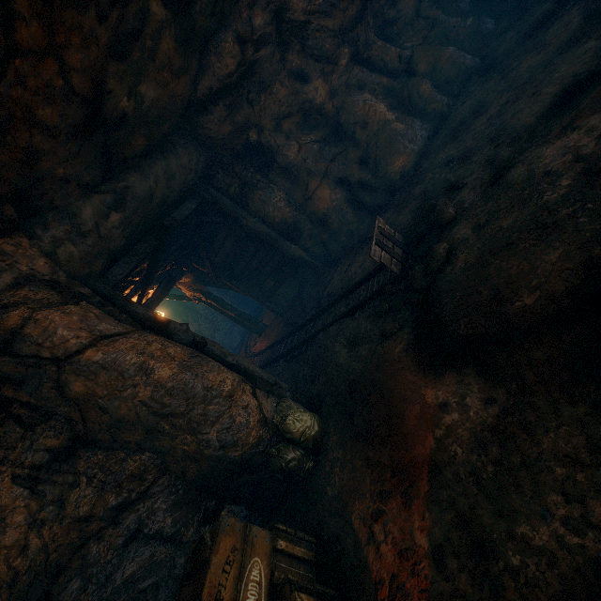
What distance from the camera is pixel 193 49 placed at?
5.30 metres

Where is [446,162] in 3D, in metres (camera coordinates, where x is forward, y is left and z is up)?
(5.97, -2.90, 2.73)

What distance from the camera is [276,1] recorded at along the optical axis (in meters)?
6.23

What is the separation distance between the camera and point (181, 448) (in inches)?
170

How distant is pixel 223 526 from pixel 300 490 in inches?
66.7

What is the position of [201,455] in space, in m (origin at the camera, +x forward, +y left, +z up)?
(4.29, 1.42, -2.22)

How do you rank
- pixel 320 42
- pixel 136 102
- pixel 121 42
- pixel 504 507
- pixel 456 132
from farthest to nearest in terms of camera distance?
pixel 320 42 → pixel 456 132 → pixel 136 102 → pixel 121 42 → pixel 504 507

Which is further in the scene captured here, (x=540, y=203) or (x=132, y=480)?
(x=132, y=480)

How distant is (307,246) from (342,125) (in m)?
3.41

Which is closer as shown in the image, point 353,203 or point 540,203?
point 540,203

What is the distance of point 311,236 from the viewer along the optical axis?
29.8 ft

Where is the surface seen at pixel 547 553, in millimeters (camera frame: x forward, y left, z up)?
(1755, -1440, -1478)

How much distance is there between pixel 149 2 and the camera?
147 inches

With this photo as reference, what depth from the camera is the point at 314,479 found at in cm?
411

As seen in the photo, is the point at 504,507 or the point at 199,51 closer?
the point at 504,507

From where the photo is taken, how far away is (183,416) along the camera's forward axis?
14.0ft

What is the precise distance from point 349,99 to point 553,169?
645 cm

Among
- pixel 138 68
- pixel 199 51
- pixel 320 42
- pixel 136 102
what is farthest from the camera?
pixel 320 42

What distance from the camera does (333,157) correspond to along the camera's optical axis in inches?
331

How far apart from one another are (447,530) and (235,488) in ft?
10.9

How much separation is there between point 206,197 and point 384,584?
8.29 meters

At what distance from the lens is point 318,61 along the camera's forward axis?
761 centimetres

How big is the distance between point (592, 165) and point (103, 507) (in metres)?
6.74
